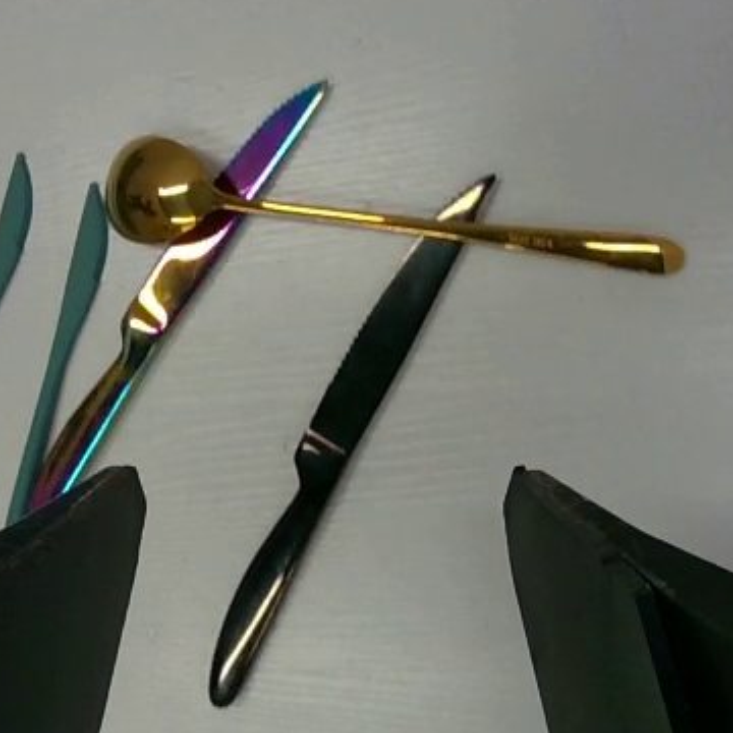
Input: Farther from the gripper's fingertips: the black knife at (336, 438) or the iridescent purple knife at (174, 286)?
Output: iridescent purple knife
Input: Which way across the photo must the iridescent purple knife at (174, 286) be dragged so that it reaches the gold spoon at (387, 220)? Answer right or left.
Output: right
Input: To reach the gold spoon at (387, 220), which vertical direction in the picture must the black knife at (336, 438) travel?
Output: up
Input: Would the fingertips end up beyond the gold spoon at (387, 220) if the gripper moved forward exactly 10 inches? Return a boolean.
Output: true
